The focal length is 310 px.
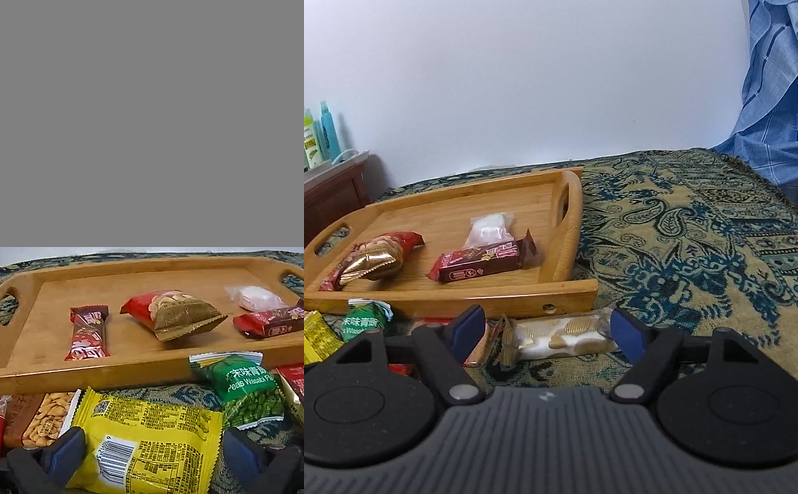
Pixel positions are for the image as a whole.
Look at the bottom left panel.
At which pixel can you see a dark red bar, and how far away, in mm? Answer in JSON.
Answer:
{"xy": [88, 339], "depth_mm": 247}

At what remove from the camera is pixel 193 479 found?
0.143 m

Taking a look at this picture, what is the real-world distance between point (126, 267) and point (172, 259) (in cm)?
6.9

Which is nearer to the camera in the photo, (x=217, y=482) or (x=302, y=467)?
(x=302, y=467)

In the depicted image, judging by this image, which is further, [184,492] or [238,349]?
[238,349]

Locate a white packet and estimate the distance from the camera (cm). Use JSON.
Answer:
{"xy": [255, 298], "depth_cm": 31.1}

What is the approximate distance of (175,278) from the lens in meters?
0.409

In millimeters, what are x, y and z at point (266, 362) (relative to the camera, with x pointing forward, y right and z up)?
(234, 91, 7)

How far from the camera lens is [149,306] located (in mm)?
257

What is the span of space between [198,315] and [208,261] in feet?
0.779

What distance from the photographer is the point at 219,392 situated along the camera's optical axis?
0.210 m

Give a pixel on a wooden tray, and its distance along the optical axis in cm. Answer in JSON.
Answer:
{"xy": [59, 378], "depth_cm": 21.3}

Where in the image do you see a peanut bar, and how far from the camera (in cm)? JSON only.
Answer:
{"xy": [43, 419], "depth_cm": 18.8}

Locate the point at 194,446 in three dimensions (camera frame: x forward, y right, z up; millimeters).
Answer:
(152, 21, -38)

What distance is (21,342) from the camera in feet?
0.918

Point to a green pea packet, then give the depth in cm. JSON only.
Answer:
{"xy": [249, 386], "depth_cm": 19.3}

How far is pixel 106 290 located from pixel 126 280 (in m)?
0.040

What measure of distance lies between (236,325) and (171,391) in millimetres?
108

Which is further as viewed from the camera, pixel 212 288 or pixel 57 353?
pixel 212 288

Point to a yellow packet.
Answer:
(158,423)

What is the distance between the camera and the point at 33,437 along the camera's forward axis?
174 millimetres

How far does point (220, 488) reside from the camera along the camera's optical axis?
0.531 ft

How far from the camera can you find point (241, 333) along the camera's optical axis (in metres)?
0.287
